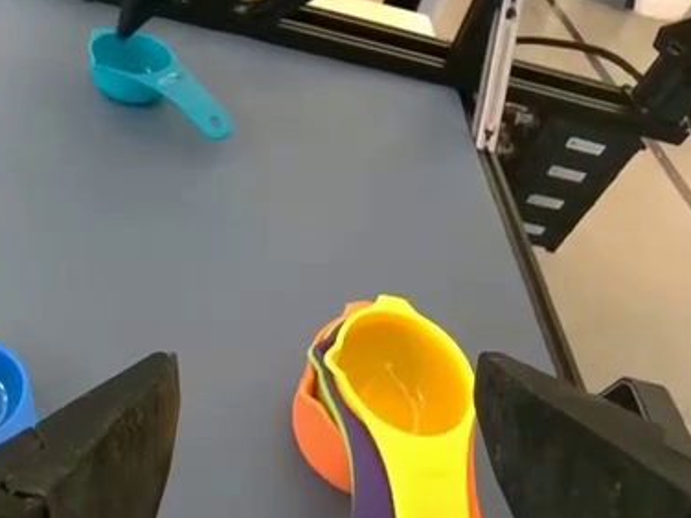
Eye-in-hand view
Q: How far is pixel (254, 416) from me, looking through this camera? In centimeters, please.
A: Around 32.2 centimeters.
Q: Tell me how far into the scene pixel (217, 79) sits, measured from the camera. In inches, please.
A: The camera is 20.7 inches from pixel (217, 79).
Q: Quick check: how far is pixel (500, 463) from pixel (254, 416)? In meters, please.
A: 0.241 meters or so.
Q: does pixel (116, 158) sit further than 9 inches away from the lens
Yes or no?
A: yes
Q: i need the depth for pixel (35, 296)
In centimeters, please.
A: About 32.0 centimeters.
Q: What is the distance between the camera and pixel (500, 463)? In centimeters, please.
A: Roughly 10.0 centimeters from the viewpoint.
